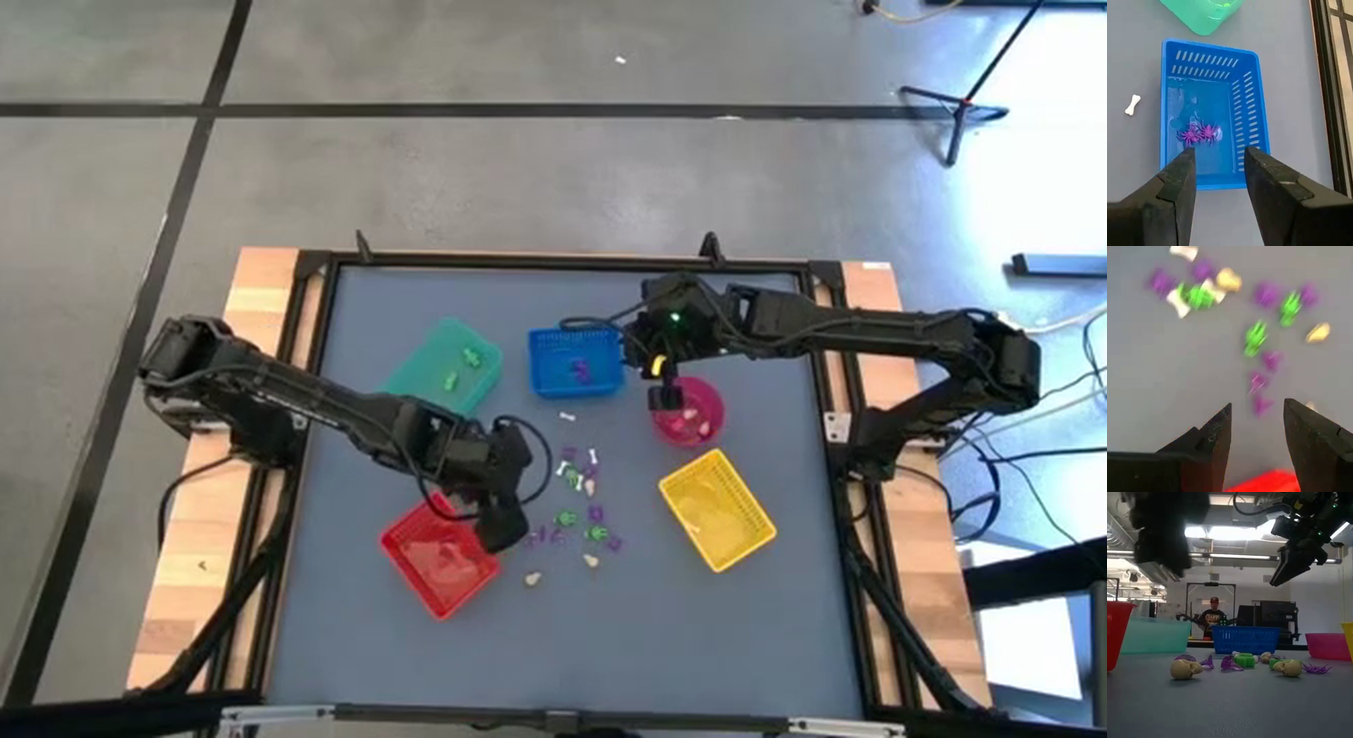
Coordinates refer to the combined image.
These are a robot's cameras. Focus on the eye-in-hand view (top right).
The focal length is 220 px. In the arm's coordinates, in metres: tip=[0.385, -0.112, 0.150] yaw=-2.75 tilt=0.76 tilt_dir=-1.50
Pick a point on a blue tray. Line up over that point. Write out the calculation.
Blue tray: at (1252, 109)
Where the gripper would land: (1166, 184)
Error right in the image ≈ 0.087 m
Error up in the image ≈ 0.083 m
Image right, in the arm's axes = (cos(yaw), sin(yaw)) = (cos(-2.75), sin(-2.75)) = (-0.924, -0.382)
Image up, in the arm's axes = (-sin(yaw), cos(yaw)) = (0.382, -0.924)
Move = error right × image right + error up × image up = 0.087 × (-0.924, -0.382) + 0.083 × (0.382, -0.924) = (-0.049, -0.110) m
New position = tip + move = (0.385, -0.112) + (-0.049, -0.110) = (0.336, -0.222) m
Length of the move = √((-0.049)² + (-0.110)²) = 0.120 m
Lined up already (within 0.02 m)? 0.120 ≥ 0.02, so no
